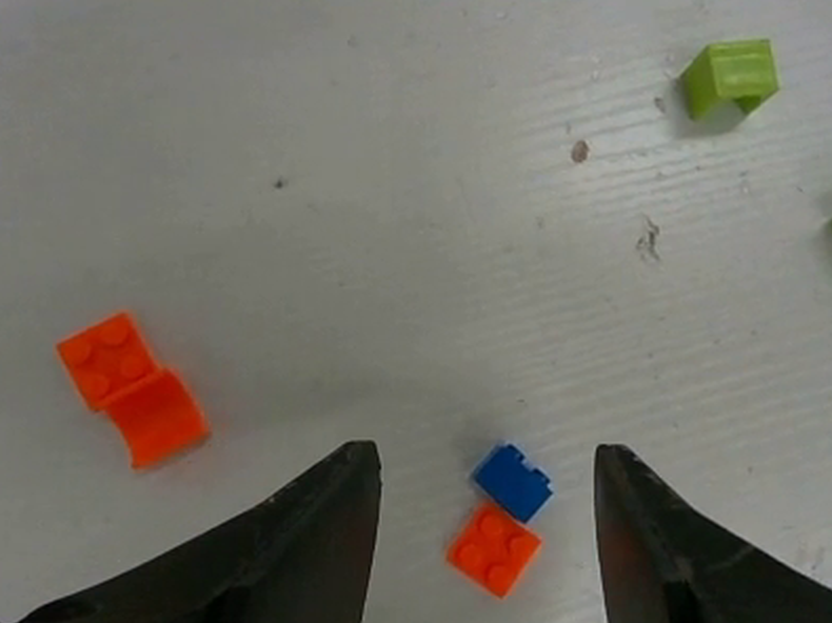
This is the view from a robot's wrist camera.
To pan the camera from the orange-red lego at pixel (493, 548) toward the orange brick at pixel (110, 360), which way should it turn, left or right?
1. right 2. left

2

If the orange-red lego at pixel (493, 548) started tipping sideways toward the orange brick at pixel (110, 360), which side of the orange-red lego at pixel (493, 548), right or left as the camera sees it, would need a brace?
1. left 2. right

1

